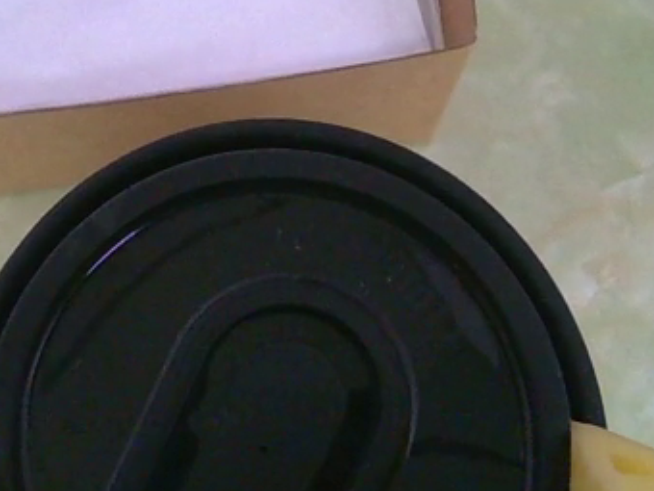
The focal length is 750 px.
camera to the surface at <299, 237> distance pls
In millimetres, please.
Estimated at 95 mm.
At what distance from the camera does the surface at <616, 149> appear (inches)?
The surface at <616, 149> sits about 9.6 in away.
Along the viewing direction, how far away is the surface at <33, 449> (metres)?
Looks like 0.087 m.
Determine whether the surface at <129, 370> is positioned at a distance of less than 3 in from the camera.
No
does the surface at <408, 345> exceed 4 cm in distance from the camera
Yes
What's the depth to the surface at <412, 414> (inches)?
3.6 in or so.
